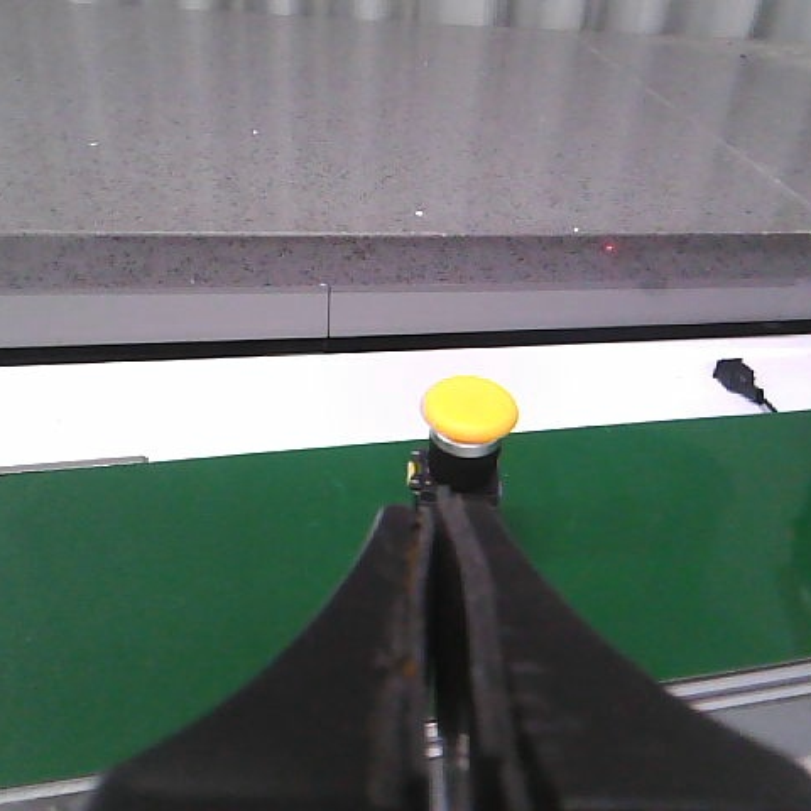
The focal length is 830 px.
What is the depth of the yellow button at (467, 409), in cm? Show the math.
Real span ≈ 3.8 cm
Endpoints: (423, 409), (517, 409)
Span in the image = 517 - 423 = 94 px
Distance = focal length × real span / span in the image = 830 × 3.8 / 94 = 33.6 cm
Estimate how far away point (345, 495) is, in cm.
37.9
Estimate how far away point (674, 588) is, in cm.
34.4
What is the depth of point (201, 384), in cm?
55.2
